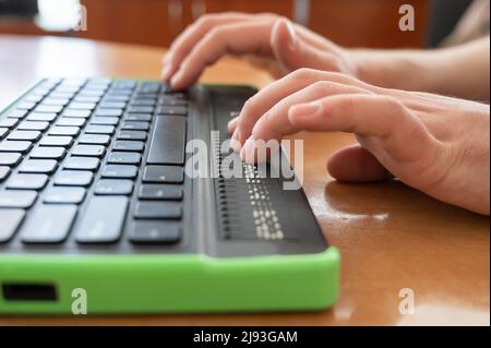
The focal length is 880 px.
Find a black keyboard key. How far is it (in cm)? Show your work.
Location: (49, 224)
Edge pixels: (21, 238), (76, 211)
Size in pixels = √((76 − 21)² + (238 − 211)²) = 61 px
Physical size ≈ 1.8 cm
Distance from the camera = focal length × physical size ÷ size in pixels = 880 × 1.8 ÷ 61 = 26.0 cm
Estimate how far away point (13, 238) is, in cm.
25.2
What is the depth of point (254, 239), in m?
0.258
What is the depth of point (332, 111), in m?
0.272
